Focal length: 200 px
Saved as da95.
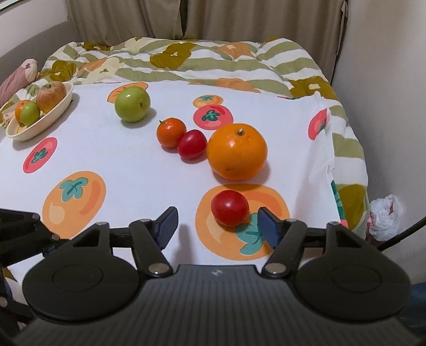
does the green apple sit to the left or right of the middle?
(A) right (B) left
B
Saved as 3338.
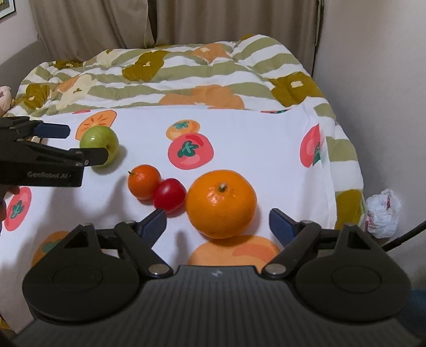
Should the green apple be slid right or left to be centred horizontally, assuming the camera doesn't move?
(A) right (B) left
A
